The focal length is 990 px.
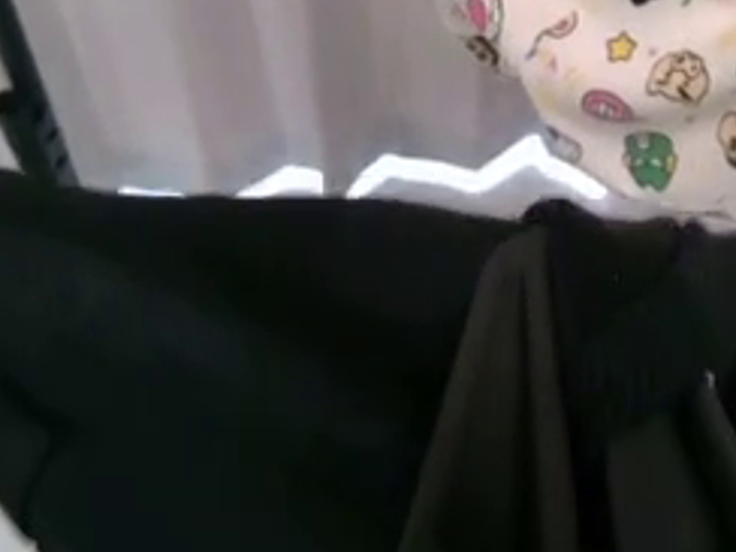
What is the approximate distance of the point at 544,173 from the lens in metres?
1.580

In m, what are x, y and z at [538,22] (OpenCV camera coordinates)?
(0.132, -0.193, 0.740)

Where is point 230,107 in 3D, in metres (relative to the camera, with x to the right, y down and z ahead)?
(-0.195, -0.247, 1.473)

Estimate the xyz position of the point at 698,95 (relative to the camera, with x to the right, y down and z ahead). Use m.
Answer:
(0.231, -0.126, 0.663)

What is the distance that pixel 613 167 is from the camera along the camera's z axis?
0.757 m

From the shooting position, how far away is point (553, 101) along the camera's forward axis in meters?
0.748

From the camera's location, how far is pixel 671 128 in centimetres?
70.5

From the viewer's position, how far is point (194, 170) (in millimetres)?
1558

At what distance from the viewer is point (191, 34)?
1.360m

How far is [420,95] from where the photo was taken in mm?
1514

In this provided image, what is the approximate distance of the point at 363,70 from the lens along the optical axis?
4.783 ft

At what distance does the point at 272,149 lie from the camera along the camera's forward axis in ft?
5.096
